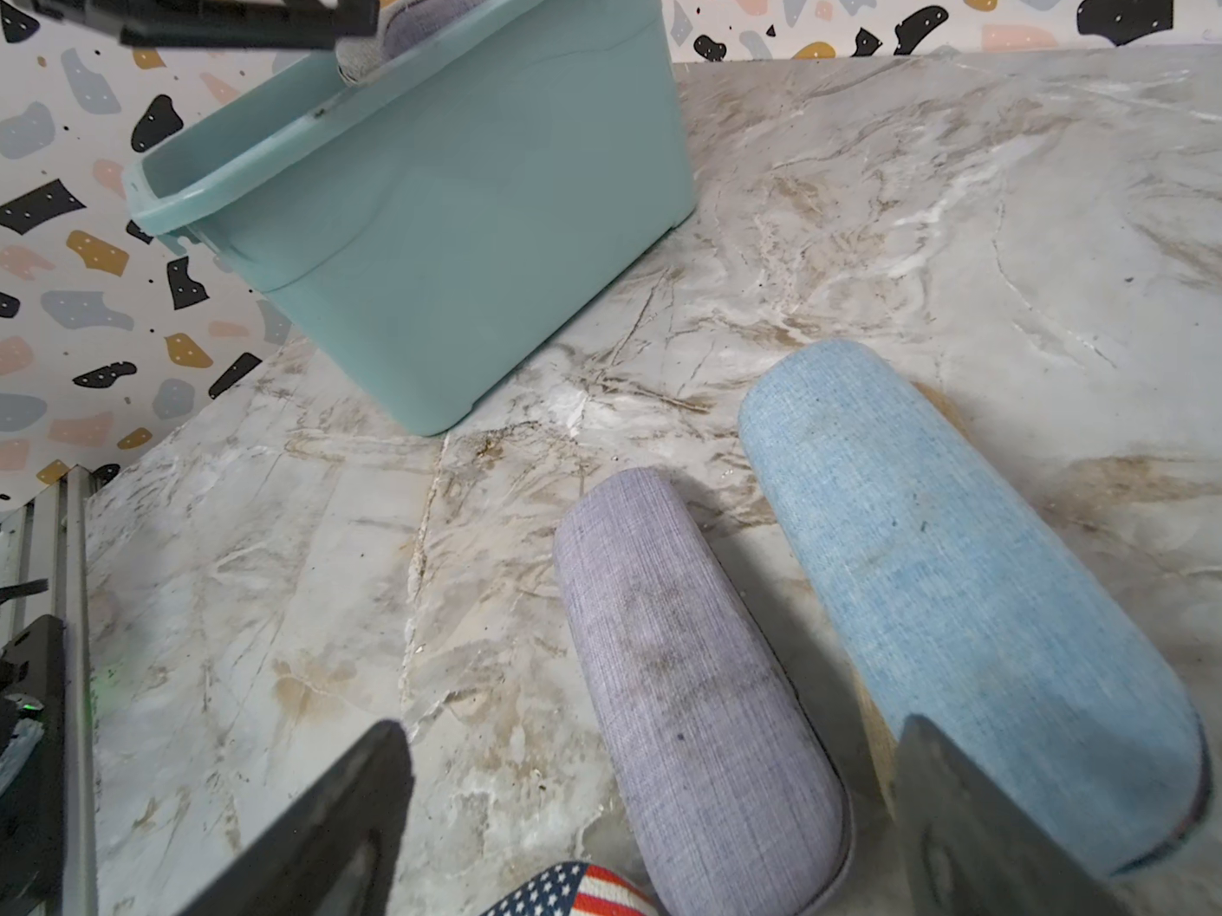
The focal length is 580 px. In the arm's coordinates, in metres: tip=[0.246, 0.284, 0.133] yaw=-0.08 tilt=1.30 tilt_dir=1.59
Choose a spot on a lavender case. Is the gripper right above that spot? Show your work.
Lavender case: pixel (695, 694)
Going straight down, the gripper lands at: (764, 875)
Offset right in the image ≈ -0.014 m
Offset up in the image ≈ 0.043 m
Image right, in the arm's axes = (cos(yaw), sin(yaw)) = (cos(-0.08), sin(-0.08)) = (0.997, -0.080)
Image up, in the arm's axes = (-sin(yaw), cos(yaw)) = (0.080, 0.997)
Move = offset right × image right + offset up × image up = -0.014 × (0.997, -0.080) + 0.043 × (0.080, 0.997) = (-0.011, 0.044) m
Target = tip + move = (0.246, 0.284) + (-0.011, 0.044) = (0.235, 0.328) m
Length of the move = √((-0.011)² + 0.044²) = 0.045 m
Lined up (within 0.02 m)? 0.045 ≥ 0.02, so no
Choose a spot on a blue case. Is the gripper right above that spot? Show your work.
Blue case: pixel (958, 584)
Going straight down, the gripper lands at: (764, 875)
Offset right in the image ≈ 0.064 m
Offset up in the image ≈ 0.046 m
Image right, in the arm's axes = (cos(yaw), sin(yaw)) = (cos(-0.08), sin(-0.08)) = (0.997, -0.080)
Image up, in the arm's axes = (-sin(yaw), cos(yaw)) = (0.080, 0.997)
Move = offset right × image right + offset up × image up = 0.064 × (0.997, -0.080) + 0.046 × (0.080, 0.997) = (0.067, 0.041) m
Target = tip + move = (0.246, 0.284) + (0.067, 0.041) = (0.313, 0.325) m
Length of the move = √(0.067² + 0.041²) = 0.079 m
Lined up (within 0.02 m)? 0.079 ≥ 0.02, so no
